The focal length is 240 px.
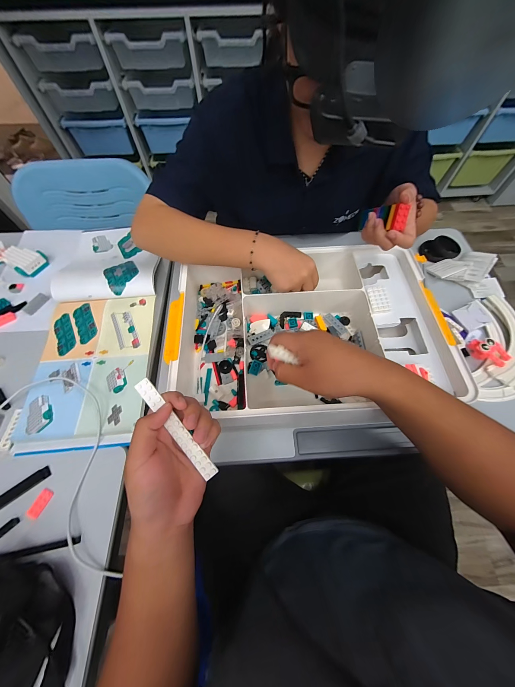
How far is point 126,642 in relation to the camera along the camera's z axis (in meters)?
0.227

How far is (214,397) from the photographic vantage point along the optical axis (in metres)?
0.389

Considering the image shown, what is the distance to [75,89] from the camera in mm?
1000

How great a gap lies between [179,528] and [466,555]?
3.191ft

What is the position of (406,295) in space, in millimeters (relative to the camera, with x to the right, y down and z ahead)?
(266, -86, 436)

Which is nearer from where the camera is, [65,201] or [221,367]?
[221,367]

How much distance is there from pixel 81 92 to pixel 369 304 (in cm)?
146.8

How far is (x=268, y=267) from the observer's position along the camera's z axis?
37.7 centimetres

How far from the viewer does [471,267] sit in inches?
20.00

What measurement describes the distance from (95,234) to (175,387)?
49.0 centimetres

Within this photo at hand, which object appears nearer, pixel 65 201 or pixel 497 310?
pixel 497 310

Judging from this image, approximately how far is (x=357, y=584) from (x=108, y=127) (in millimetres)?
1701

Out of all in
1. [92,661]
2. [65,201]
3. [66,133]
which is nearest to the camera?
[92,661]

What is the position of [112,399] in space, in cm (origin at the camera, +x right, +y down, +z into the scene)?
(-23.5, 9.1, 39.6)

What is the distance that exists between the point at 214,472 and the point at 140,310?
344 millimetres

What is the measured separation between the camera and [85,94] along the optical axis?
1020 mm

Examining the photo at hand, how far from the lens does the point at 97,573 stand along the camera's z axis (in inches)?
11.99

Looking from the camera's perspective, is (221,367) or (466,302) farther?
(466,302)

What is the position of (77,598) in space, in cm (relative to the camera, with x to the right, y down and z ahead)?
(-21.6, 30.5, 29.3)

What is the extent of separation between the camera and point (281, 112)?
413mm

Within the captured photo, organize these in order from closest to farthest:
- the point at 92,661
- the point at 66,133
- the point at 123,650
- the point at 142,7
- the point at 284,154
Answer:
the point at 123,650 < the point at 92,661 < the point at 284,154 < the point at 142,7 < the point at 66,133

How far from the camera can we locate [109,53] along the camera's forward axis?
0.922 meters

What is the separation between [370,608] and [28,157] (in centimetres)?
280.2
